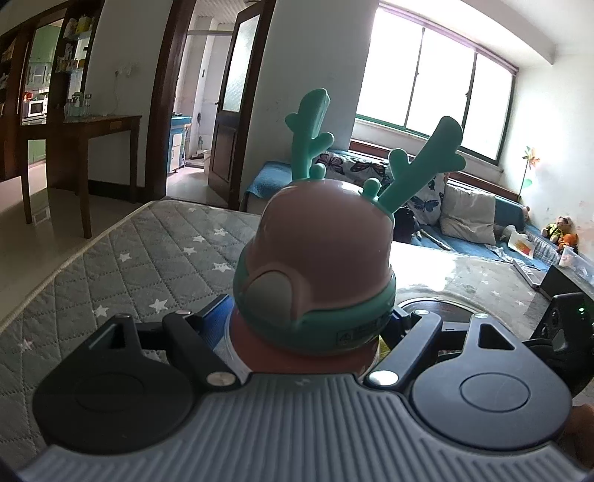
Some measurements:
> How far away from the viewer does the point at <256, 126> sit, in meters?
1.86 m
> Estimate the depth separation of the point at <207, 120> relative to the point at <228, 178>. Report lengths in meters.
1.35 m
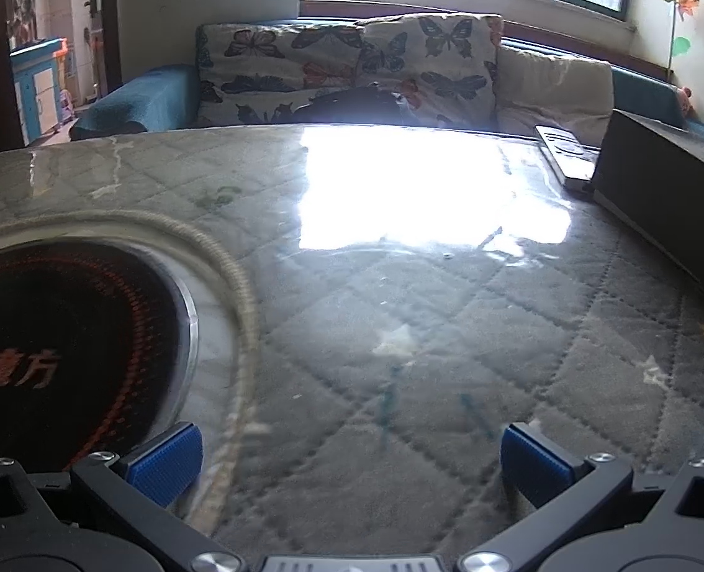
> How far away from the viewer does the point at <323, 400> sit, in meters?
0.17 m
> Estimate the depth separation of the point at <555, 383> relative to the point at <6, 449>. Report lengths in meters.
0.06 m
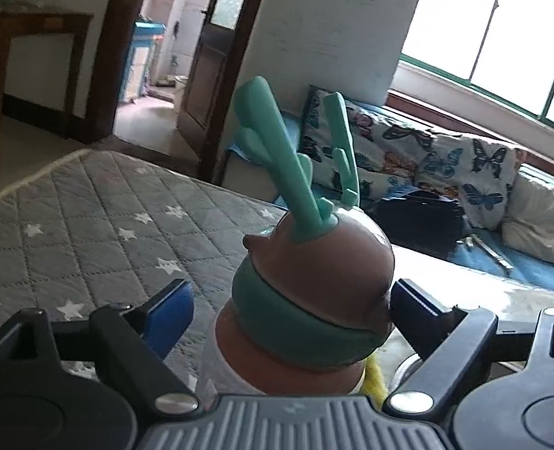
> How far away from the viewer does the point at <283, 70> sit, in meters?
1.94 m
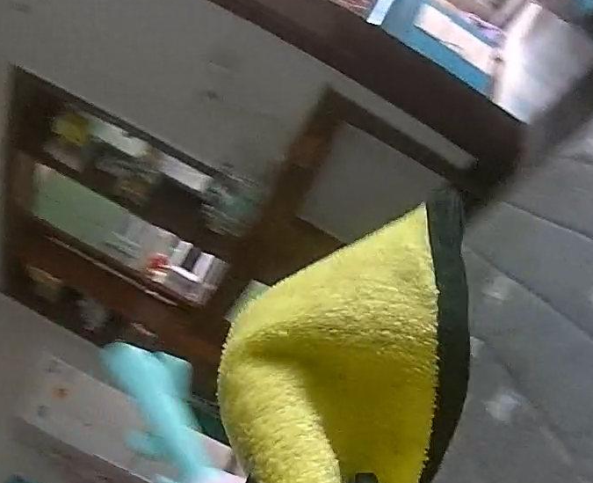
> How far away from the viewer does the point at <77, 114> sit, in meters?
3.04 m
